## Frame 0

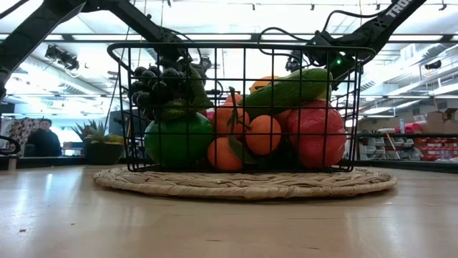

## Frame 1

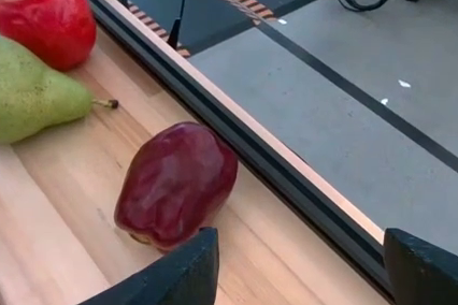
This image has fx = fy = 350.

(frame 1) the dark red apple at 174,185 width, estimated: 6.4cm
